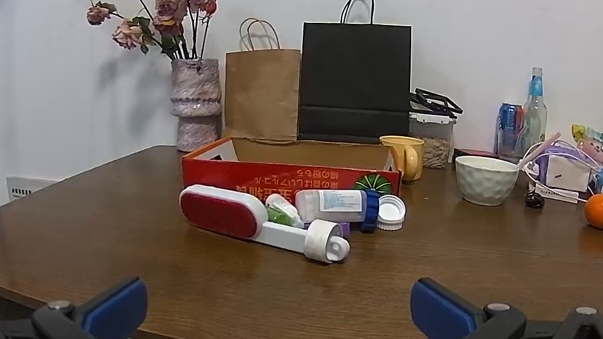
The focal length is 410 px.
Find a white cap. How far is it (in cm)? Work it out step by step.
Location: (393, 211)
Endpoints: (390, 230), (393, 195)
Size in the image = sqrt((393 - 390)**2 + (230 - 195)**2) = 35 px
True size ~ 4.9 cm
Distance from the camera = focal length * true size / size in the image = 410 * 4.9 / 35 = 57.4 cm
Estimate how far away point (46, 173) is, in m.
1.319
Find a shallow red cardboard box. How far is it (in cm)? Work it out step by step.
Location: (259, 169)
Endpoints: (182, 165), (400, 176)
Size in the image = sqrt((400 - 182)**2 + (176 - 165)**2) = 218 px
True size ~ 32.6 cm
Distance from the camera = focal length * true size / size in the image = 410 * 32.6 / 218 = 61.3 cm
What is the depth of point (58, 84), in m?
1.214
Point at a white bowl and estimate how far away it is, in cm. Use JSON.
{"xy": [486, 181], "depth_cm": 61.5}
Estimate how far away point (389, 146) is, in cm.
76.6
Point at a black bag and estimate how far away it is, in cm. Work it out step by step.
Location: (353, 66)
Endpoints: (301, 62), (410, 65)
Size in the image = sqrt((410 - 301)**2 + (65 - 62)**2) = 109 px
True size ~ 25.2 cm
Distance from the camera = focal length * true size / size in the image = 410 * 25.2 / 109 = 94.8 cm
